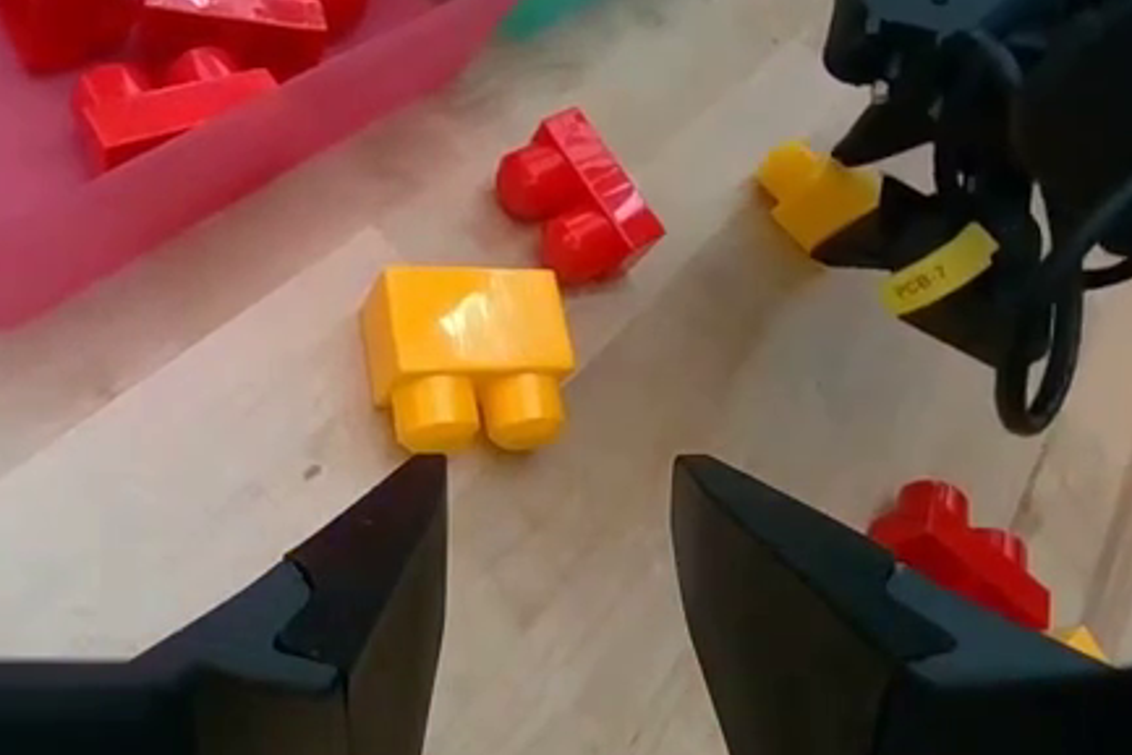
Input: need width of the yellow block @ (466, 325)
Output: 7.1cm
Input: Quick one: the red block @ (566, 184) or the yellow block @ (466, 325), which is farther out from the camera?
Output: the red block
